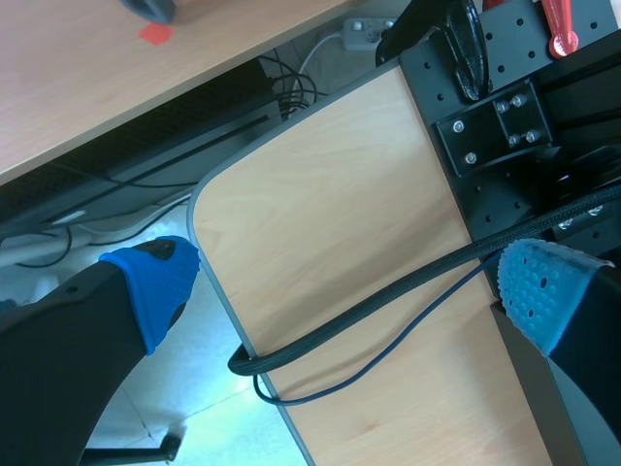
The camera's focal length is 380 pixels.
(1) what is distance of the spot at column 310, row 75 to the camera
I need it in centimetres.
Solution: 102.4
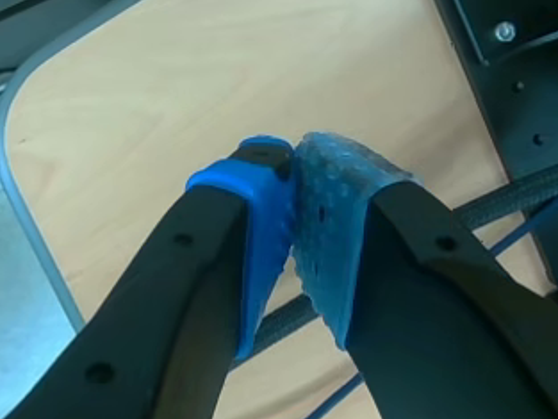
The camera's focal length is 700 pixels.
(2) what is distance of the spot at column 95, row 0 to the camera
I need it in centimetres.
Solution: 67.4
